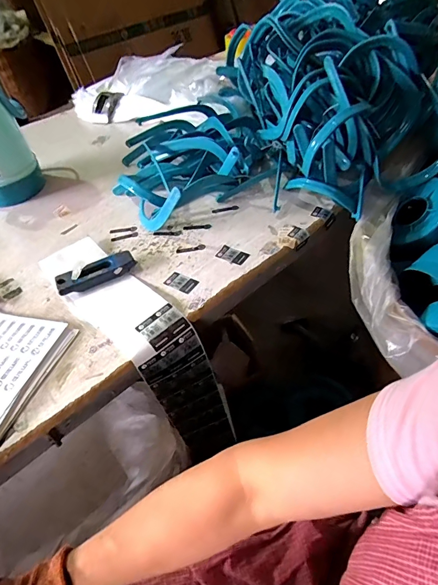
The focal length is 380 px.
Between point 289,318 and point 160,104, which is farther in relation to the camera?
point 289,318

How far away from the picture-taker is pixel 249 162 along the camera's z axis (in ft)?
2.75

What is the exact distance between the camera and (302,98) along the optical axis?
678 mm

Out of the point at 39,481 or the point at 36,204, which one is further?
the point at 36,204

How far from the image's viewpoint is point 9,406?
0.48m

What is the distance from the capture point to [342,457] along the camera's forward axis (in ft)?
0.85

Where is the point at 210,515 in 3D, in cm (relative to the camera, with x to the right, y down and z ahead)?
(-0.7, 18.0, 30.5)

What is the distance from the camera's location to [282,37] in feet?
2.41

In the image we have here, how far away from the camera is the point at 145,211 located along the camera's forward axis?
0.79 metres

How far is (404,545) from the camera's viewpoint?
0.21 meters

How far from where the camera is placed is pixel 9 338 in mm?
567

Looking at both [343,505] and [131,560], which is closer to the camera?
[343,505]

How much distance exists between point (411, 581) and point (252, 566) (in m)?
0.24

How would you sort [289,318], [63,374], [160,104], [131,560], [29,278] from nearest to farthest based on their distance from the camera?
[131,560] < [63,374] < [29,278] < [160,104] < [289,318]

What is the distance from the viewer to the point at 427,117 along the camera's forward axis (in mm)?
698

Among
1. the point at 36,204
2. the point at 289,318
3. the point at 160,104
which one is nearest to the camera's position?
the point at 36,204

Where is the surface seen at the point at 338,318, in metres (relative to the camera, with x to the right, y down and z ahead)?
(0.444, 0.095, 1.398)

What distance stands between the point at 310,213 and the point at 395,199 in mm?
161

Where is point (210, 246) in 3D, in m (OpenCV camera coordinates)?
(-0.016, -0.085, 0.698)

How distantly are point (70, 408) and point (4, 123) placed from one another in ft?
2.12

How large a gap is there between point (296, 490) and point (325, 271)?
3.506ft

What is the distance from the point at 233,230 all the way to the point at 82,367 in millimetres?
368

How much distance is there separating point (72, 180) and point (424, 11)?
970mm
